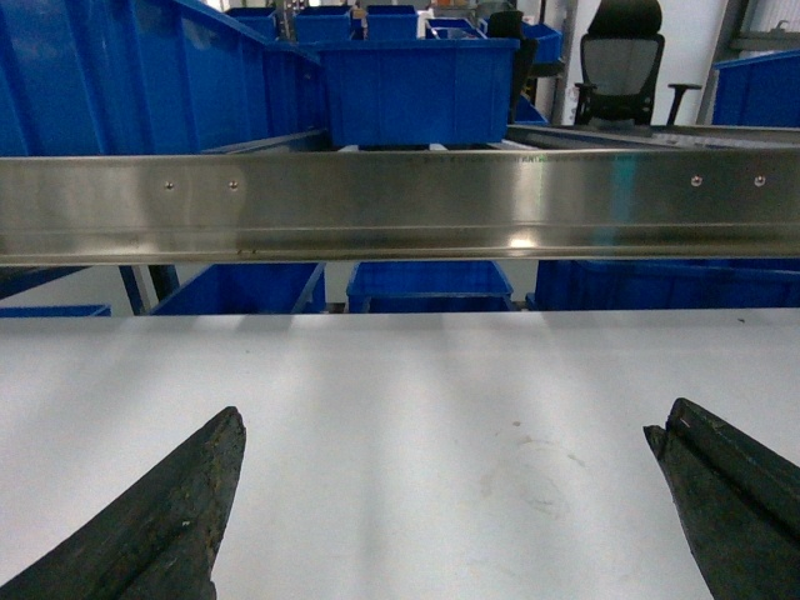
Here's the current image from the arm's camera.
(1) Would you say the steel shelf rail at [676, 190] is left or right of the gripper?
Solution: right
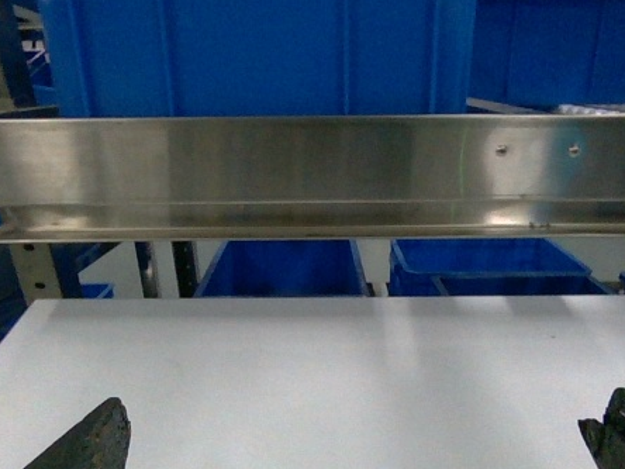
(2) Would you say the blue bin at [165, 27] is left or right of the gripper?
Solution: left
